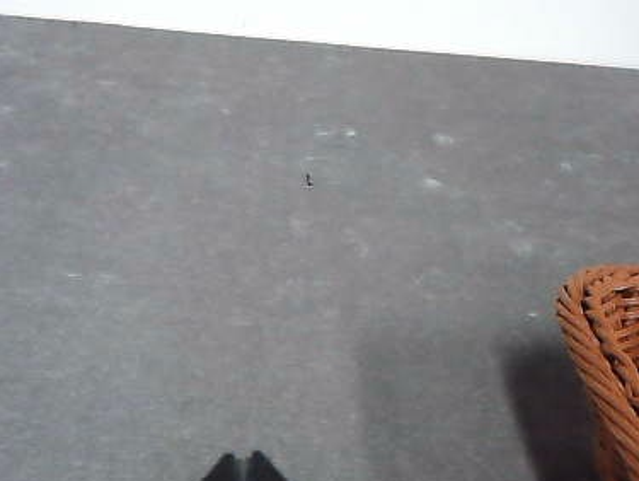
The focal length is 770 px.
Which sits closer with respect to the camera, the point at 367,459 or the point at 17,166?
the point at 367,459

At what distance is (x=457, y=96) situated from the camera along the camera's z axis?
0.653 meters

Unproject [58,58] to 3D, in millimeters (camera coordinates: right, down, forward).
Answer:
(-217, -151, 640)

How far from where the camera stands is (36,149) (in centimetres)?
48.4

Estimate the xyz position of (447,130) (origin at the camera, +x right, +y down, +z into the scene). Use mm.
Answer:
(93, -80, 584)

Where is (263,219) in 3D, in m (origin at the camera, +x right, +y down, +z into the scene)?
(-0.032, -0.012, 0.439)

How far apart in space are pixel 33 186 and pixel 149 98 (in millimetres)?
163

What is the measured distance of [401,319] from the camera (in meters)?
0.371

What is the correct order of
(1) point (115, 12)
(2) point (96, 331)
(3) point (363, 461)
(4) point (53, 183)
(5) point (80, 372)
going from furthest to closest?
(1) point (115, 12), (4) point (53, 183), (2) point (96, 331), (5) point (80, 372), (3) point (363, 461)

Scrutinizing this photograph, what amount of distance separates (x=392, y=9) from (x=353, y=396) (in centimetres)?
49.6

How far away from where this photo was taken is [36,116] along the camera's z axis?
527 mm

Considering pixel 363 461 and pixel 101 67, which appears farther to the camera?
pixel 101 67

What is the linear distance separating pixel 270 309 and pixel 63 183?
165 millimetres

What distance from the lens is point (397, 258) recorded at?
1.380 feet

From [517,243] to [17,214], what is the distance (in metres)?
0.279

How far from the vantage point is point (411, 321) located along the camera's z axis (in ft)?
1.221

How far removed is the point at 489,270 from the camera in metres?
0.421

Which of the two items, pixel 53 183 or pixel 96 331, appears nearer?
pixel 96 331

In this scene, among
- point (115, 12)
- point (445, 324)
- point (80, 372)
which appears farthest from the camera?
point (115, 12)

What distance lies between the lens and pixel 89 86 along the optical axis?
58.9 centimetres

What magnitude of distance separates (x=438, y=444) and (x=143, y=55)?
47.6cm

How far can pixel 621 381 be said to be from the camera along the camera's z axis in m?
0.244

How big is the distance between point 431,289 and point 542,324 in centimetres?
5.5
